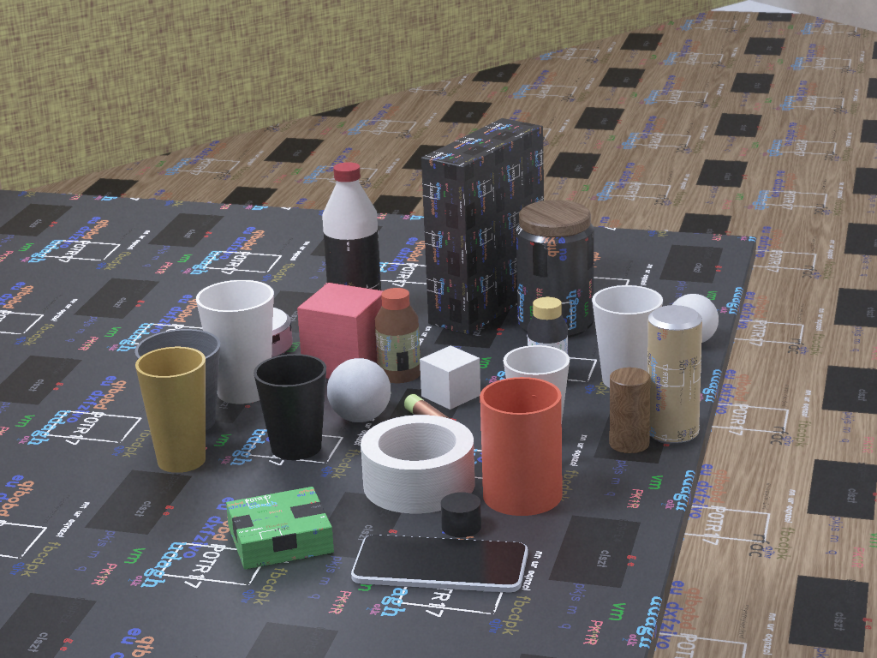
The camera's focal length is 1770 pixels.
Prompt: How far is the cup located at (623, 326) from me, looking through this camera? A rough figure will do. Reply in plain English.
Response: In this image, the depth of the cup located at (623, 326) is roughly 1.9 m.

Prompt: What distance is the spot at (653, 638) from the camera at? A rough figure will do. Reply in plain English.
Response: In camera coordinates, the spot at (653, 638) has a depth of 1.5 m.

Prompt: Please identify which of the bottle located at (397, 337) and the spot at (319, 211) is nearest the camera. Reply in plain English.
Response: When the bottle located at (397, 337) and the spot at (319, 211) are compared by distance to the camera, the closer is the bottle located at (397, 337).

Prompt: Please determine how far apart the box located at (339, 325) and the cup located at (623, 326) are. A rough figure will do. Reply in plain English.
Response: The direct distance between the box located at (339, 325) and the cup located at (623, 326) works out to 0.3 m.

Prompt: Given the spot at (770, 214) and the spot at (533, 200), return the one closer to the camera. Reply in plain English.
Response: Checking the spot at (770, 214) against the spot at (533, 200), the one with less depth is the spot at (533, 200).

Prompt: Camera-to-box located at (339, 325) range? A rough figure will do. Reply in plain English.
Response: The box located at (339, 325) appears at a camera distance of 1.9 m.

